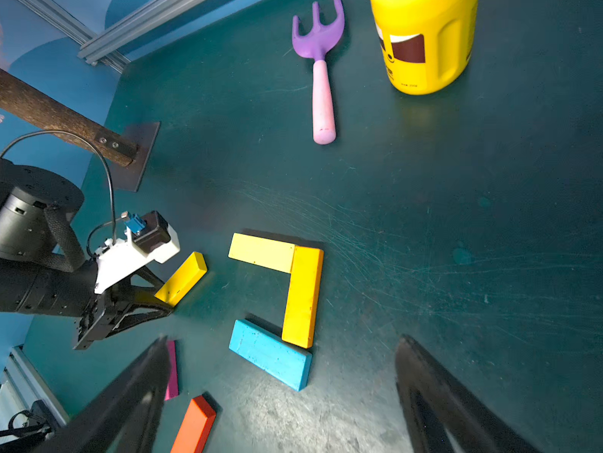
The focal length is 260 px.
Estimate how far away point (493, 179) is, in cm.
21.4
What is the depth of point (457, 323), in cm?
20.1
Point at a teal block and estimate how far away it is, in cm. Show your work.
Position in the image: (255, 344)
Opposite edges: (232, 335), (308, 374)
Size in pixels = sqrt((308 - 232)**2 + (374 - 335)**2) = 85 px
Actual size ~ 9.1 cm
Distance from the camera = focal length * actual size / size in pixels = 260 * 9.1 / 85 = 27.8 cm
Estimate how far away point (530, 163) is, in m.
0.204
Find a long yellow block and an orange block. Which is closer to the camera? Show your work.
Long yellow block: at (194, 269), depth ~ 34.7 cm
Orange block: at (199, 418), depth ~ 28.0 cm
Compare the depths: 28.0 < 34.7
Closer to the camera: orange block
